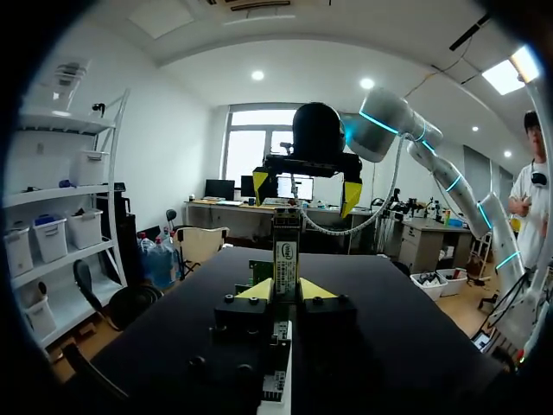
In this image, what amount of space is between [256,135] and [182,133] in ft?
4.481

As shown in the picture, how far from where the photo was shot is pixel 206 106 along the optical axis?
9.111ft

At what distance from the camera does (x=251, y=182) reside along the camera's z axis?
9.484ft

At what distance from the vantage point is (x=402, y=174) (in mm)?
2637

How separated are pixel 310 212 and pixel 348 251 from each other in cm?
86.4

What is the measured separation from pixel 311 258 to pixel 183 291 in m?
0.471

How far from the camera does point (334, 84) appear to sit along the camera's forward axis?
6.751ft

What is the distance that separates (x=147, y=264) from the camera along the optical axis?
4.541 ft

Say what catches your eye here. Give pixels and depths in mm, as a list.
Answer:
- module (285, 246): 118 mm

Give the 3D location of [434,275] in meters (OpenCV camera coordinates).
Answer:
(1.668, 0.714, 1.426)

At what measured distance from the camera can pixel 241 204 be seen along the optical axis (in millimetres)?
2681

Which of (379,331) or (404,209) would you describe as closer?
(379,331)

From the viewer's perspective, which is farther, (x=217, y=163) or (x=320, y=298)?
(x=217, y=163)

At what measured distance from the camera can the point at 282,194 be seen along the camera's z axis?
2.872 meters

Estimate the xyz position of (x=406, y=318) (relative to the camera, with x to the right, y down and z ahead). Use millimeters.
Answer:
(272, 239, 286)

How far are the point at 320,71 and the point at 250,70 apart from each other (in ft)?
3.063

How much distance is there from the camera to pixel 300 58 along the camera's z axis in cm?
156.0

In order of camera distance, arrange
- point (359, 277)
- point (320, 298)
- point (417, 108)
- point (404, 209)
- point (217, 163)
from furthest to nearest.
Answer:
point (217, 163), point (417, 108), point (404, 209), point (359, 277), point (320, 298)
